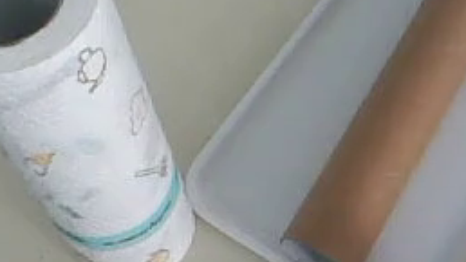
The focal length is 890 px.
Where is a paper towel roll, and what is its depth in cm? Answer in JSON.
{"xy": [18, 18], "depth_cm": 42.1}
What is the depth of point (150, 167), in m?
0.48
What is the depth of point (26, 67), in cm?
37.3
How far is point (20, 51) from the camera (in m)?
0.38
